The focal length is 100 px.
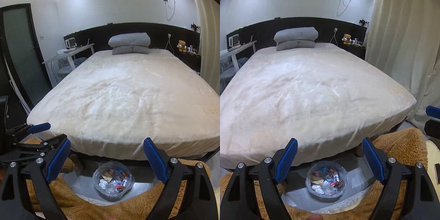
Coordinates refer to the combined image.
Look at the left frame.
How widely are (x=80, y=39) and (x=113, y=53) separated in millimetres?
933

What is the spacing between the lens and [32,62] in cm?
119.7

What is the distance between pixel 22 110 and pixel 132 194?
1.57m

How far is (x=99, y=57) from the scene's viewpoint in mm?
1479

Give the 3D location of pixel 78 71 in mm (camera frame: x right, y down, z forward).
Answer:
(-352, -442, 1087)

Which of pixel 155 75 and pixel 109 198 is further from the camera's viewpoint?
pixel 155 75

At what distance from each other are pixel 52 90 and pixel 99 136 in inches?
25.59

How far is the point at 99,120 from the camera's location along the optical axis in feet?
1.61

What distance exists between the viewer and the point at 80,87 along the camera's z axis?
0.74m

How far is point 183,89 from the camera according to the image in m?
0.55

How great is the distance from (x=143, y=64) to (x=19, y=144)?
1103 mm

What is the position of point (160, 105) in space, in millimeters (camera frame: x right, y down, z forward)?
(251, -23, 479)

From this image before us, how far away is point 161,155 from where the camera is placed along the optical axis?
0.09 meters

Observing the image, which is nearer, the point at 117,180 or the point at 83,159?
the point at 117,180

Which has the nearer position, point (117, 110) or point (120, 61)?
point (117, 110)

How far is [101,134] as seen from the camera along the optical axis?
442 millimetres

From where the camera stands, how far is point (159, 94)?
1.789 ft
